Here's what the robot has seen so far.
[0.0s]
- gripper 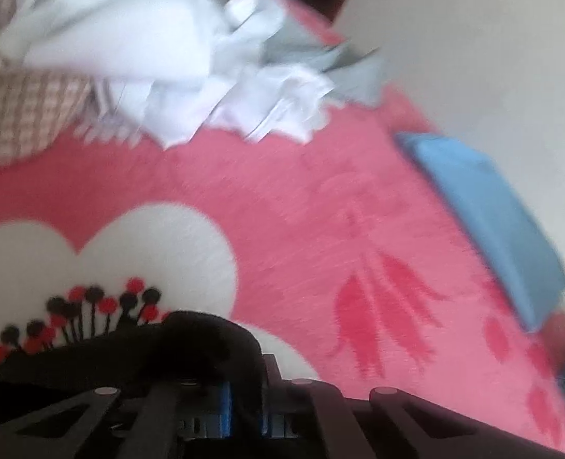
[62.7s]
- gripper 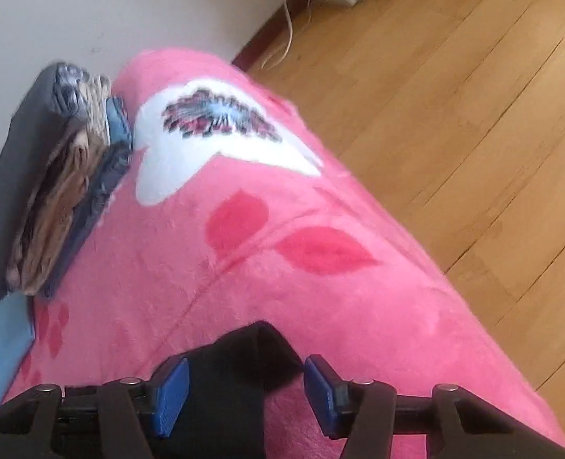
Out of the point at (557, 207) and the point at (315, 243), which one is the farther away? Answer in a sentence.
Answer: Between the point at (557, 207) and the point at (315, 243), the object deeper in the scene is the point at (557, 207).
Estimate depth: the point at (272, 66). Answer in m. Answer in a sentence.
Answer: The picture puts the point at (272, 66) at a depth of 1.189 m.
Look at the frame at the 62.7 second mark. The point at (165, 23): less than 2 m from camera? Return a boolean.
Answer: True
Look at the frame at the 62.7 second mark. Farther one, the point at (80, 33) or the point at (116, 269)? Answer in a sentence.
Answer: Ranking the point at (80, 33) and the point at (116, 269) by depth, the farther comes out as the point at (80, 33).
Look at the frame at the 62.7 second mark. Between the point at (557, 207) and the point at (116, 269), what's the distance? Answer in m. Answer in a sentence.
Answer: The point at (557, 207) and the point at (116, 269) sit about 0.654 m from each other.
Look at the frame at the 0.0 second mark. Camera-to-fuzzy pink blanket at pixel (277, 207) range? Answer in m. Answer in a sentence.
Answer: The distance from the camera to the fuzzy pink blanket at pixel (277, 207) is 0.308 m.
